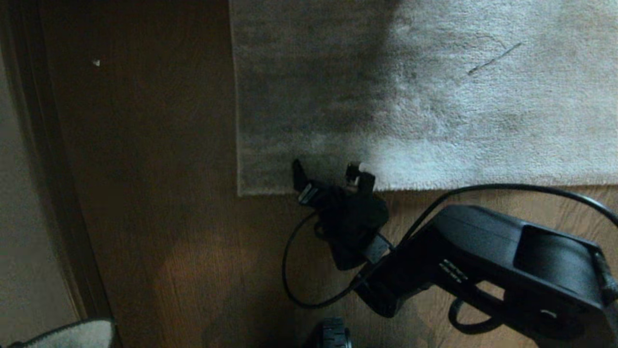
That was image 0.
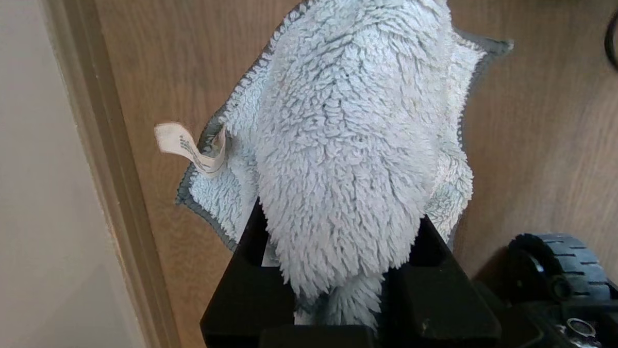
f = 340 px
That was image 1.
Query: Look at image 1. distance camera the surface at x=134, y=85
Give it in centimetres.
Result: Looks like 44.1 cm.
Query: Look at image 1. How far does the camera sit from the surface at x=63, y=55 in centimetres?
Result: Somewhere near 35.9 cm.
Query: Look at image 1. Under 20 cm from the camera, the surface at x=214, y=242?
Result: No.
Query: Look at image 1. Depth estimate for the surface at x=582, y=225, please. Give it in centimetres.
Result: That's 53.2 cm.
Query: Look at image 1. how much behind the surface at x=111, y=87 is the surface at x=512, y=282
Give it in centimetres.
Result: It's 7.0 cm deeper.
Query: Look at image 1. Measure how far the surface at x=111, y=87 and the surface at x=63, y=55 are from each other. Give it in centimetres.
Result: ~7.6 cm
